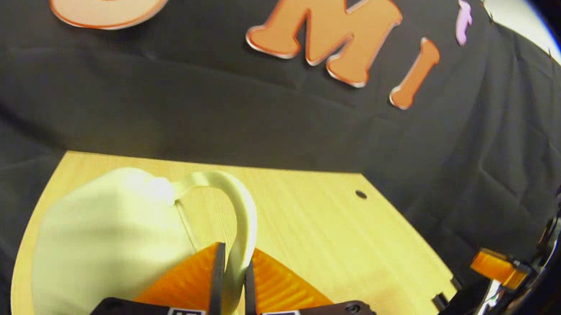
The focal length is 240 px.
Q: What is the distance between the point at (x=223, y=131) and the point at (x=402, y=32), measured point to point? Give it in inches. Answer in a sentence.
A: The distance from the point at (x=223, y=131) to the point at (x=402, y=32) is 25.1 inches.
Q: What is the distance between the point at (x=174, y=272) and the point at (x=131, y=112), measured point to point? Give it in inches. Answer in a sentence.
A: The distance from the point at (x=174, y=272) to the point at (x=131, y=112) is 18.6 inches.
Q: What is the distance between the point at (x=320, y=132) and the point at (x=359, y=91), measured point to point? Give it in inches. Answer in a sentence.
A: The distance from the point at (x=320, y=132) to the point at (x=359, y=91) is 7.5 inches.
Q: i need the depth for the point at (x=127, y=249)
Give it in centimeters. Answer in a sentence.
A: Looking through the camera, the point at (x=127, y=249) is about 11.7 centimeters away.
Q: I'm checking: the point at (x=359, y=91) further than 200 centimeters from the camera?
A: Nope.
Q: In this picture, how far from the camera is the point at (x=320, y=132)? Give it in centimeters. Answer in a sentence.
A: Measured from the camera, the point at (x=320, y=132) is 70.9 centimeters away.
